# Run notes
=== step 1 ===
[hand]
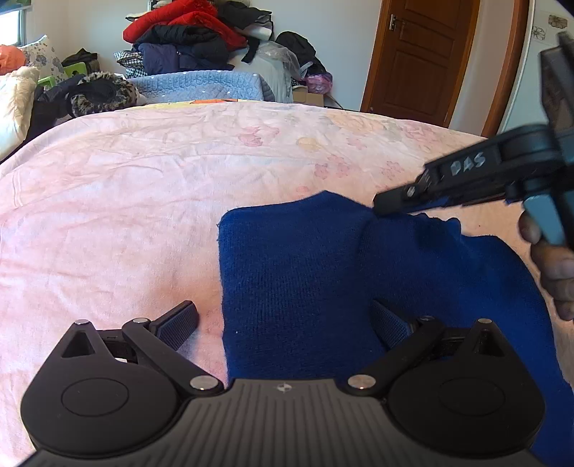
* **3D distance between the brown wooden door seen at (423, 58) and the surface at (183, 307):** 221.8 cm.
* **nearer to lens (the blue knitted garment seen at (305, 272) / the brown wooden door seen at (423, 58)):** The blue knitted garment.
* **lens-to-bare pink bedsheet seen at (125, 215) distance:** 18.8 cm.
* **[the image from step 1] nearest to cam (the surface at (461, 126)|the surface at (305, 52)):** The surface at (305, 52).
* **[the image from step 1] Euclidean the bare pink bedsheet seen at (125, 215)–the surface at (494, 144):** 25.4 cm.
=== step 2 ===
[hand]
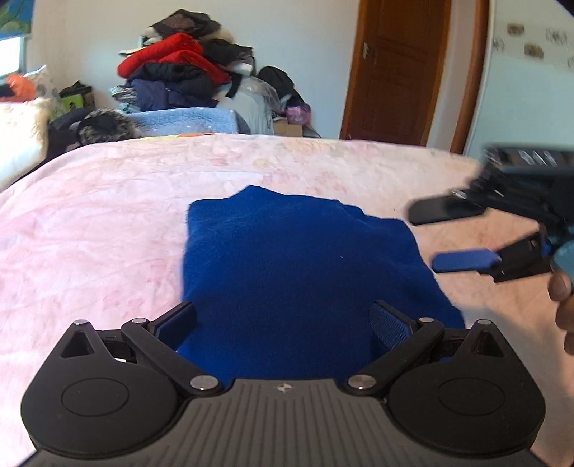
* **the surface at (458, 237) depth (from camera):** 30.4 cm.
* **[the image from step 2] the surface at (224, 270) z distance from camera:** 19.5 cm.
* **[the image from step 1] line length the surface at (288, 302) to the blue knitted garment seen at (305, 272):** 2.2 cm.
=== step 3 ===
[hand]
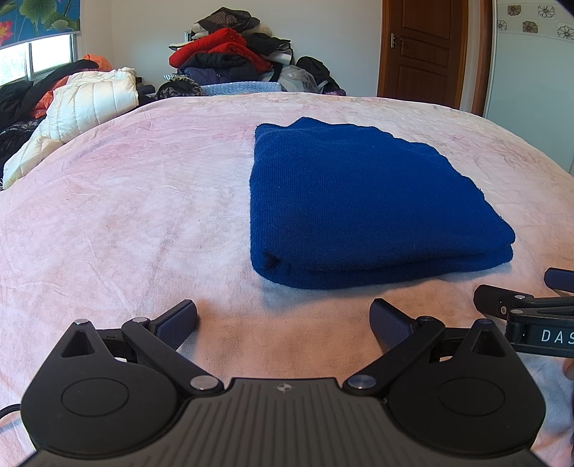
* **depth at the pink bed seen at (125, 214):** 20.4 cm.
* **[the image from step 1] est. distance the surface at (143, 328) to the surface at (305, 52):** 185.3 cm.
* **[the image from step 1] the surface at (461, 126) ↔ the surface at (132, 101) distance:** 234.7 cm.
